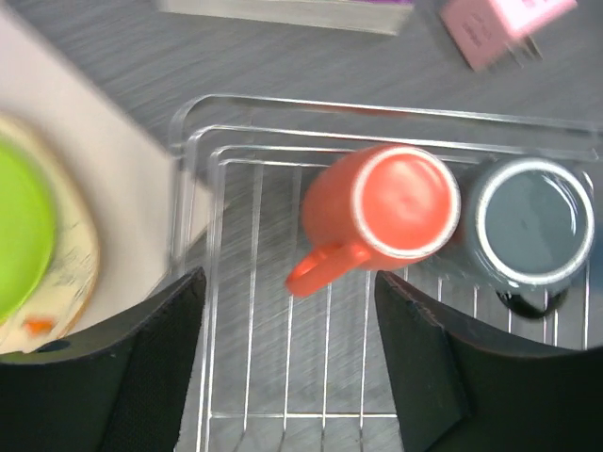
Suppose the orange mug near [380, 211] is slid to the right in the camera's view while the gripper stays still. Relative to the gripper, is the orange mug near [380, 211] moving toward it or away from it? Away from it.
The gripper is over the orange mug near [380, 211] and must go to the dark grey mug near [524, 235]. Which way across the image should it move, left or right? Right.
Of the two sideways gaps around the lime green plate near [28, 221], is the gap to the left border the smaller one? Yes.
